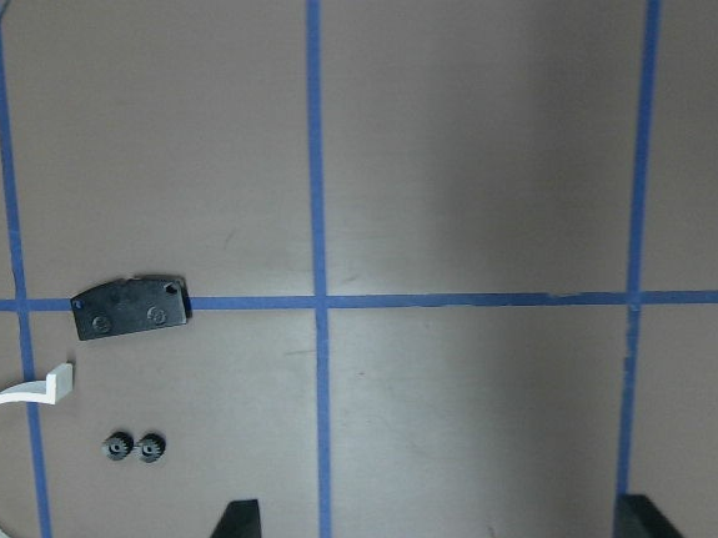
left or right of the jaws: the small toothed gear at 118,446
left
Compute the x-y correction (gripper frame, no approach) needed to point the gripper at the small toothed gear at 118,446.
left by 23.8cm, down by 9.7cm
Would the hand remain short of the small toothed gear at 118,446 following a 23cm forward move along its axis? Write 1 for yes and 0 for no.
1
